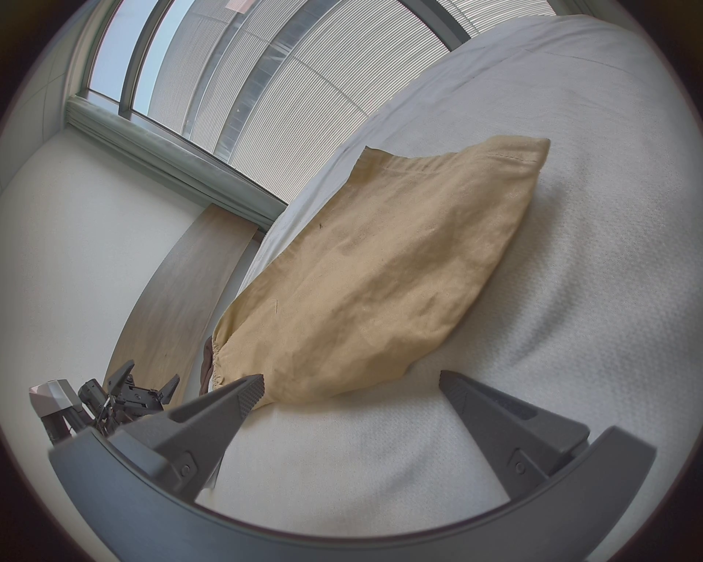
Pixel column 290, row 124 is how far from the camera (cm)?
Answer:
90.2
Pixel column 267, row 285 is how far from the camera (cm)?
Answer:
30.8
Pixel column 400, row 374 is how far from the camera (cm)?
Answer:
8.5
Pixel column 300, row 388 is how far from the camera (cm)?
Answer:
11.2
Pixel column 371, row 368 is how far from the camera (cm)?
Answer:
8.6
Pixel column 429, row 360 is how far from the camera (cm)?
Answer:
7.9
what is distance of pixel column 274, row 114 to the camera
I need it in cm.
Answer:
83.8
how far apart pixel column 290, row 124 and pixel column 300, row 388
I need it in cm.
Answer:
132.1
